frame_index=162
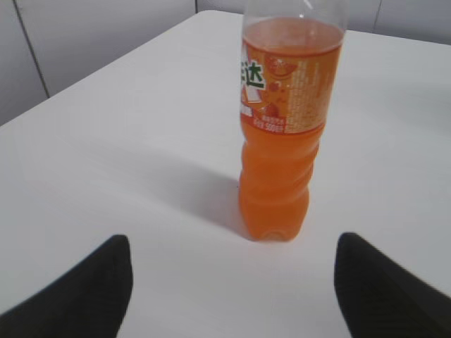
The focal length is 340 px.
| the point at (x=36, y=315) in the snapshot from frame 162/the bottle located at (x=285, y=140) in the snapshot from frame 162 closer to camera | the point at (x=36, y=315) in the snapshot from frame 162 |
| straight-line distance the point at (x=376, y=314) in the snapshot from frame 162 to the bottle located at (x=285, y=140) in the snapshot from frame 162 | 16.1 cm |
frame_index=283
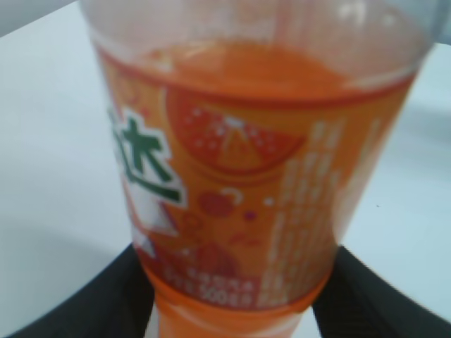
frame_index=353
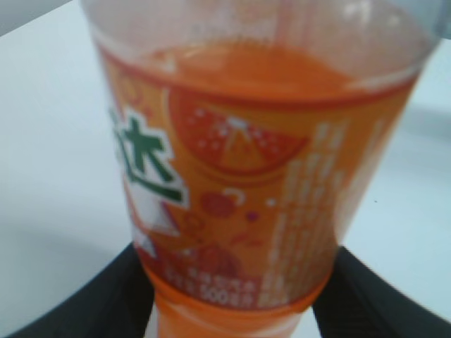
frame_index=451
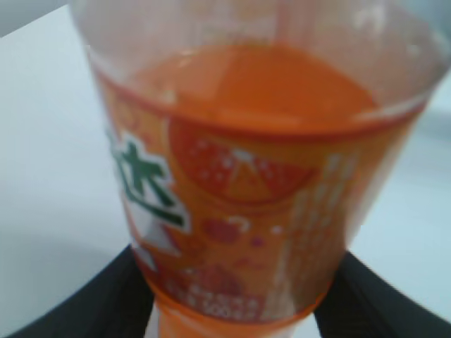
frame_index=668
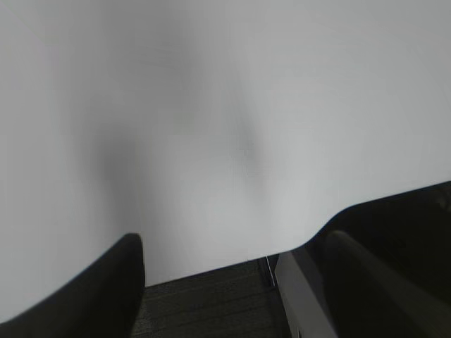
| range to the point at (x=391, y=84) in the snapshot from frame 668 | 26.0 cm |
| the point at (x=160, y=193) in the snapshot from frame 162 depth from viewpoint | 35.0 cm |
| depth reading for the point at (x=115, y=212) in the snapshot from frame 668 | 28.7 cm |
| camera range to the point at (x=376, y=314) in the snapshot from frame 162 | 9.3 cm |
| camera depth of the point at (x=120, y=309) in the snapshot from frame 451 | 8.4 cm |
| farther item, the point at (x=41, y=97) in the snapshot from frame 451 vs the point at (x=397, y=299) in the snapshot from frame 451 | the point at (x=41, y=97) in the snapshot from frame 451 |
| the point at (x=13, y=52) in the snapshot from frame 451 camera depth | 34.8 cm |
